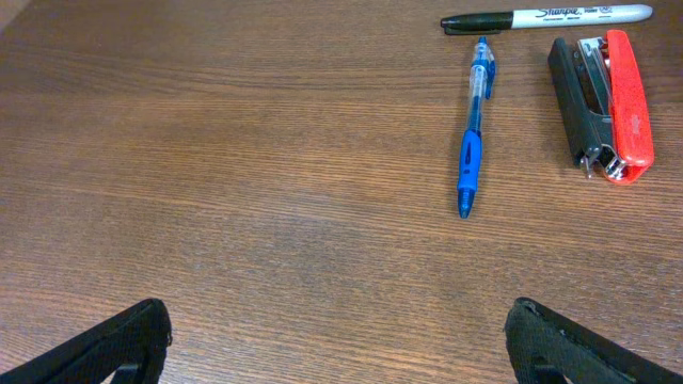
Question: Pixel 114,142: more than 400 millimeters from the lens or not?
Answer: nope

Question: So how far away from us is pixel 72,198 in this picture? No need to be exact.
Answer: 264 millimeters

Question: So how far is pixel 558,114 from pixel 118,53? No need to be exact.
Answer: 396 millimeters

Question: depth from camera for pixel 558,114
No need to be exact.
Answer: 217 millimeters

